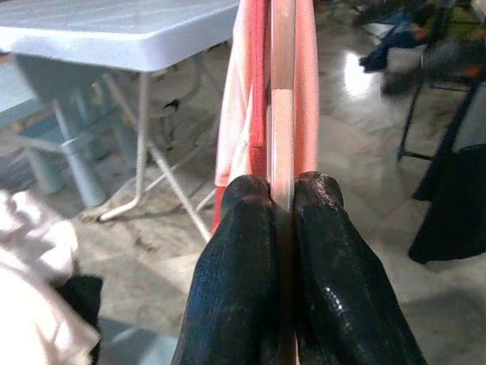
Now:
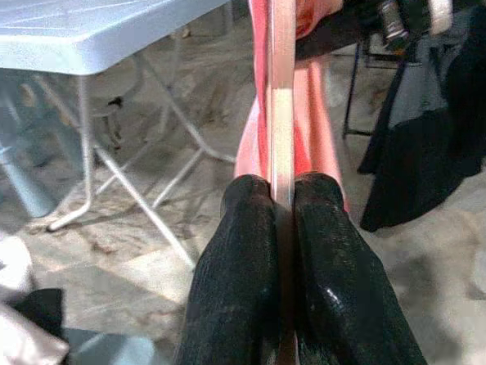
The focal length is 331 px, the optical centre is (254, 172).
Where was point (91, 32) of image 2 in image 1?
[157, 31]
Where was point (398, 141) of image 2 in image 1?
[461, 168]
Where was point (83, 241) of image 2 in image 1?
[128, 234]
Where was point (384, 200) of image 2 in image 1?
[440, 230]
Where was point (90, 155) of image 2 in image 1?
[144, 152]
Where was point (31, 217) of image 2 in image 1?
[85, 206]
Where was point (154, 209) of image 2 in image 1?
[197, 211]
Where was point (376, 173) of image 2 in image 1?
[433, 199]
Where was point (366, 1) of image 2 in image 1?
moved
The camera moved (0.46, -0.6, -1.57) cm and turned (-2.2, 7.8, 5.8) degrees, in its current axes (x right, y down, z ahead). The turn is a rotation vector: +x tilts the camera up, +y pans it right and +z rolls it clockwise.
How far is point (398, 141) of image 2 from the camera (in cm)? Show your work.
Match in image 1: (461, 168)
Lens distortion: small
With the camera's turn undone = (461, 168) rotated by (2.2, -7.8, -5.8) degrees = (401, 139)
Shift in x = 401 - 398 = 3 px, too small to triangulate
Depth by eye: about 80.9 cm
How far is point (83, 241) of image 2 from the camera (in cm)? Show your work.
Match in image 1: (128, 234)
Lens distortion: small
With the camera's turn undone = (128, 234) rotated by (2.2, -7.8, -5.8) degrees = (81, 240)
Shift in x = 81 - 83 = -2 px, too small to triangulate
Depth by eye: about 109.0 cm
